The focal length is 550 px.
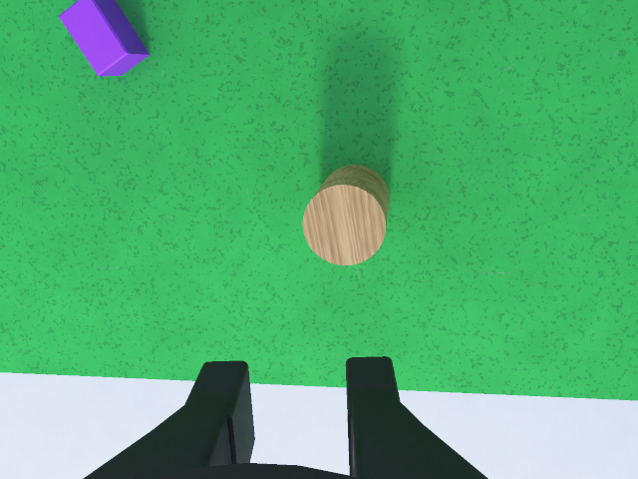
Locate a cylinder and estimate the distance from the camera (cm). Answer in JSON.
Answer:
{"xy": [348, 216], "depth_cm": 26.6}

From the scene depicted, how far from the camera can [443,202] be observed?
1.036 feet

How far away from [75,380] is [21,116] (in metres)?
0.186

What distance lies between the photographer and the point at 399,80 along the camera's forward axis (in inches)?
11.80

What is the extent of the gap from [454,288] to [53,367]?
0.939 ft

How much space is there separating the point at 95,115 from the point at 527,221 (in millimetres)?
264

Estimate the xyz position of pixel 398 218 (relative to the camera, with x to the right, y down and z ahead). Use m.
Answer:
(0.047, -0.013, 0.323)

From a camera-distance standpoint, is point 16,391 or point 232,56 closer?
point 232,56

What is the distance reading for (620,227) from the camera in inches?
11.99

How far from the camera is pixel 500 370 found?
34.1 cm

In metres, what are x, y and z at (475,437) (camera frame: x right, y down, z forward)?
(0.103, 0.130, 0.359)

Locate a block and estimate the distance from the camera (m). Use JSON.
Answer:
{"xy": [104, 36], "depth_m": 0.290}

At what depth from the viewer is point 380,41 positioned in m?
0.295

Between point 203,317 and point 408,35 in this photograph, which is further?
point 203,317

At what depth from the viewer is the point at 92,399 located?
39.8cm

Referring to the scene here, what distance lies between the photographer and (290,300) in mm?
350

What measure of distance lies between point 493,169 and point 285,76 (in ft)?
0.421

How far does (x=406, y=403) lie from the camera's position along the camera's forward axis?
359mm

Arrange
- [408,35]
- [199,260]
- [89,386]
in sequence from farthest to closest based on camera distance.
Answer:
[89,386] > [199,260] > [408,35]
